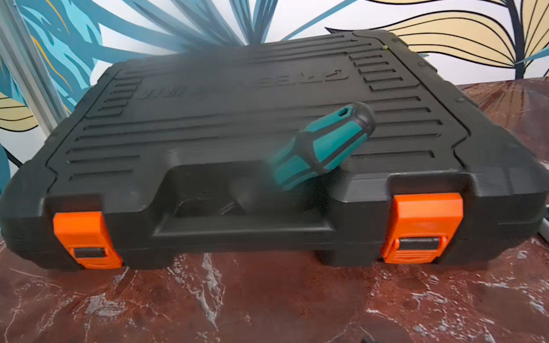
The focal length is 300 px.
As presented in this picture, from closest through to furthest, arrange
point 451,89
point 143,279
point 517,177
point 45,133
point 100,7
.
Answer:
point 517,177 < point 143,279 < point 451,89 < point 100,7 < point 45,133

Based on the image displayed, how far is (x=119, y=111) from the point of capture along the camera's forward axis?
0.265m

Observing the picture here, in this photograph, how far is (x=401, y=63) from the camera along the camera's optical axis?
12.36 inches

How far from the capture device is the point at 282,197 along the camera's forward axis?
0.198 metres

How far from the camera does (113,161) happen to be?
0.208 metres

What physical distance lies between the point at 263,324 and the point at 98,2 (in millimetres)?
395

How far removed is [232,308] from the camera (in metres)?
0.208

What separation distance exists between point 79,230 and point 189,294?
91 mm

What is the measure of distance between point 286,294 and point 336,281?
0.038 meters

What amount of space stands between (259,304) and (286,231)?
5.7cm

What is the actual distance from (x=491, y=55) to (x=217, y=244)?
44.6 cm

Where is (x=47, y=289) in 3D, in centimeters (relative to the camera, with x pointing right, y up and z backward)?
(-18.7, -9.1, -21.0)

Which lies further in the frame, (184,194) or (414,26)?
(414,26)

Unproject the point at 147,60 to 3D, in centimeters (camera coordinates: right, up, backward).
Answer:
(-16.7, 13.5, -36.8)

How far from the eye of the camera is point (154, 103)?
0.277m

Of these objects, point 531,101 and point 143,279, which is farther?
point 531,101

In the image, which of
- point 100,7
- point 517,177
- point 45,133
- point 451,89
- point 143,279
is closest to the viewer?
point 517,177

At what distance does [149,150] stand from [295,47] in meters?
0.223

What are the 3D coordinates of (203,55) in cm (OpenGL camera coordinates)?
(-9.2, 13.5, -36.8)

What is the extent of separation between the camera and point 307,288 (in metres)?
0.221

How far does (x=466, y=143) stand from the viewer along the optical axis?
0.215 metres

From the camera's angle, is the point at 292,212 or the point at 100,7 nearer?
the point at 292,212

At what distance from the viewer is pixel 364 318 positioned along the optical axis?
0.207 meters
